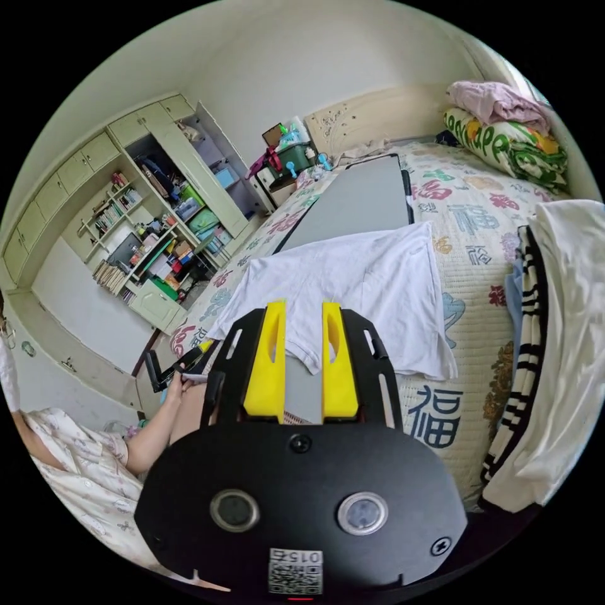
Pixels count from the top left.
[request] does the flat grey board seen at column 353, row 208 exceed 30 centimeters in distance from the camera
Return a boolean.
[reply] True
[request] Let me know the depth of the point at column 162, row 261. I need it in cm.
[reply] Around 201.9 centimeters.
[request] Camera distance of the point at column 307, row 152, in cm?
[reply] Estimated at 157.4 centimeters.
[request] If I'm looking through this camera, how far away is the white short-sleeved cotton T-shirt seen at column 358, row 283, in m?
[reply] Estimated at 0.363 meters.
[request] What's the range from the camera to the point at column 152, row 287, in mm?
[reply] Depth: 1769 millimeters.
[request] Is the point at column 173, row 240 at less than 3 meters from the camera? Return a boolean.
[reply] True
